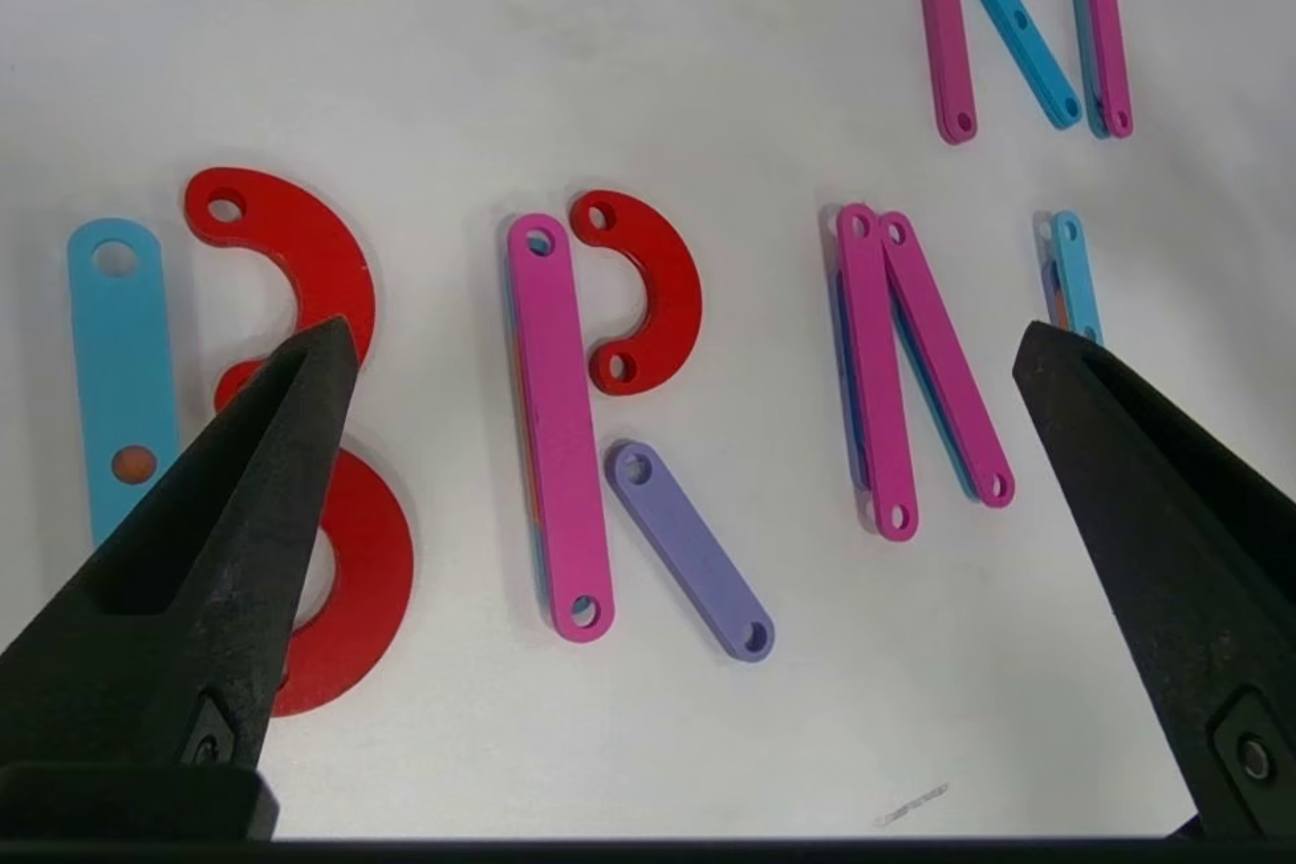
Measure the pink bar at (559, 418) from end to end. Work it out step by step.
True size ≈ 13.1 cm
Opposite edges: (535, 213), (585, 641)
Size in pixels = √((585 - 535)² + (641 - 213)²) = 431 px
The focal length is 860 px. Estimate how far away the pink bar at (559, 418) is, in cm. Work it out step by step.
Distance = focal length · true size / size in pixels = 860 · 13.1 / 431 = 26.1 cm
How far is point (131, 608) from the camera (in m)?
0.077
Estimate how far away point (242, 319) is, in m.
0.231
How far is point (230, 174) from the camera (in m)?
0.227
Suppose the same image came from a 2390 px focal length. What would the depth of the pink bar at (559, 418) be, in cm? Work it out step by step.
Distance = focal length · true size / size in pixels = 2390 · 13.1 / 431 = 72.6 cm
